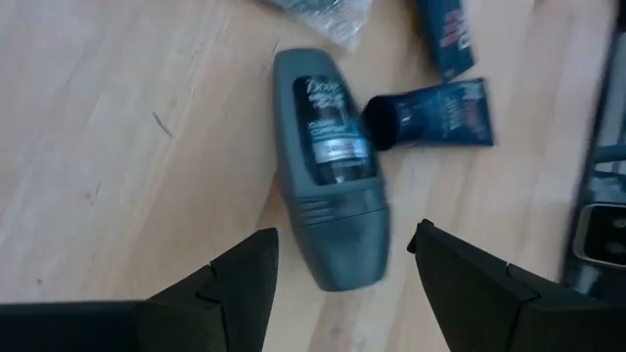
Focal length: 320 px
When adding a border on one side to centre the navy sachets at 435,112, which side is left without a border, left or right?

left

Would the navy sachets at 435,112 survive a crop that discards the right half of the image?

no

